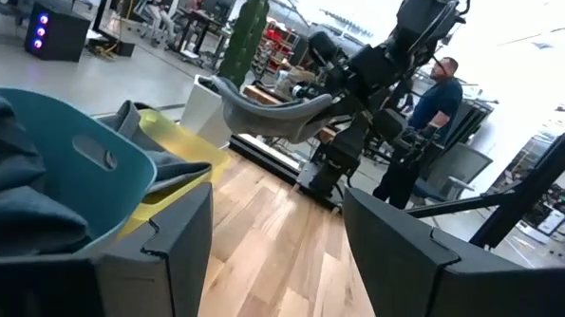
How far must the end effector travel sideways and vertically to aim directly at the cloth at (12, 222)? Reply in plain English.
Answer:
Shift 18.4 cm to the left and 6.5 cm down.
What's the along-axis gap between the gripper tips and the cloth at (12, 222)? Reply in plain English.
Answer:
Something like 8.3 cm.
